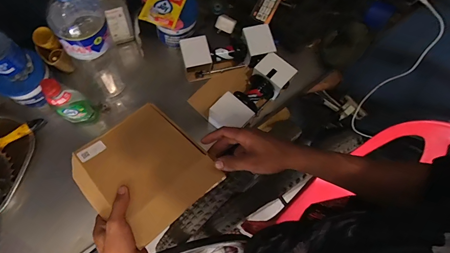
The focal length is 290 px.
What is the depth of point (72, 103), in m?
0.561
